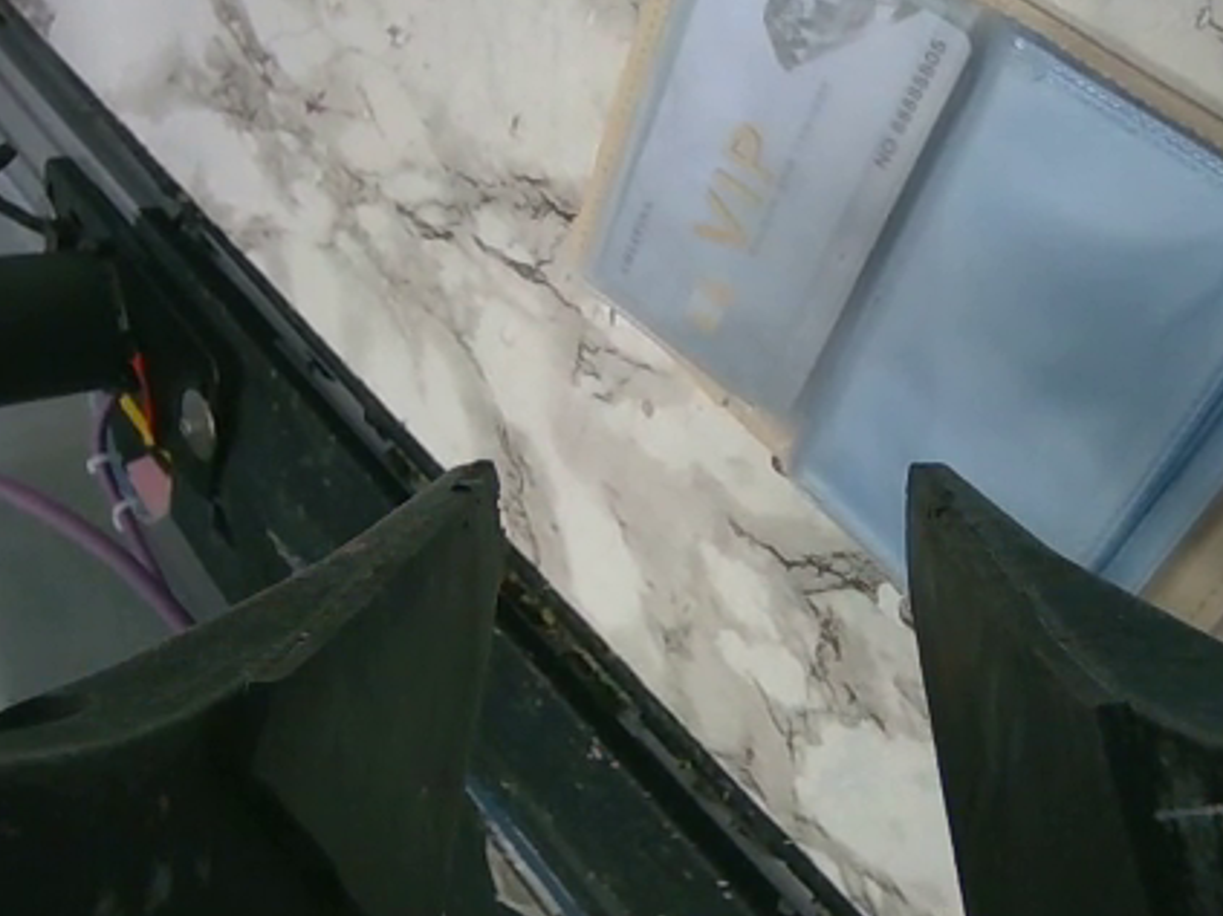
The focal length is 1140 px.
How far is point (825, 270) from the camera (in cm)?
21.4
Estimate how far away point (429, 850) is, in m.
0.11
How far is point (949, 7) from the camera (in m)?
0.19
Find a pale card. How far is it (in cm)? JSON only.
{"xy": [776, 174], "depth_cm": 21.5}
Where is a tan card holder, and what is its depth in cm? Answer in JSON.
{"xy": [1024, 273], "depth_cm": 18.3}
